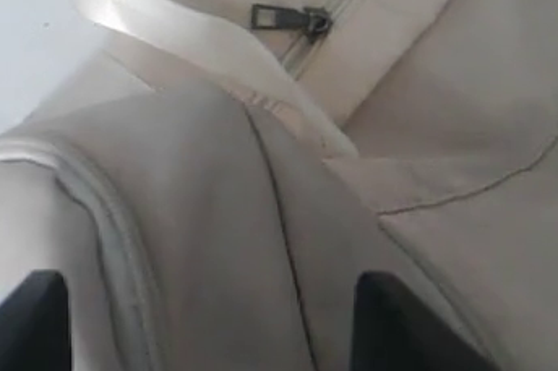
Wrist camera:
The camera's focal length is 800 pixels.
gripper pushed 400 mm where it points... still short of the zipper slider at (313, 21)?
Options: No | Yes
No
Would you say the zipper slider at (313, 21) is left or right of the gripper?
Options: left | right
right
